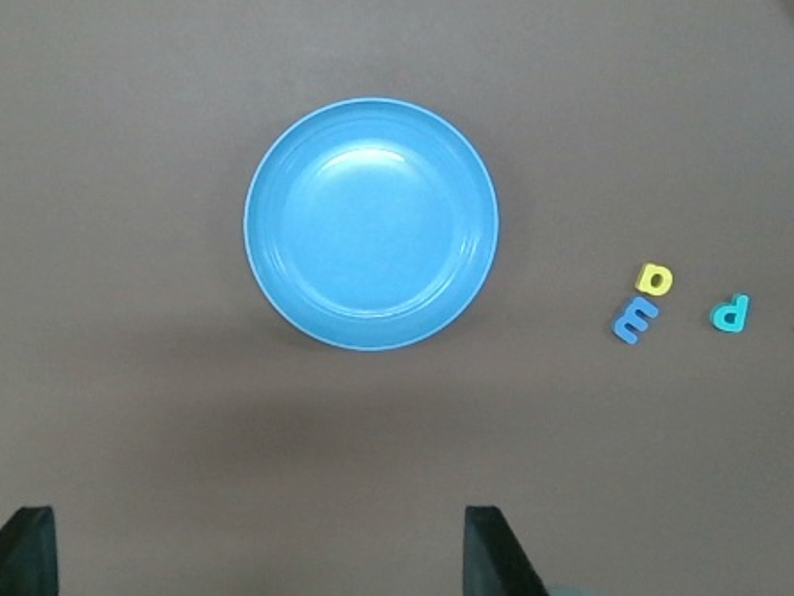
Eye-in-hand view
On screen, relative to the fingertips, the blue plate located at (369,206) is higher.
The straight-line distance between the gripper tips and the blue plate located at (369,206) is 41.0 centimeters.
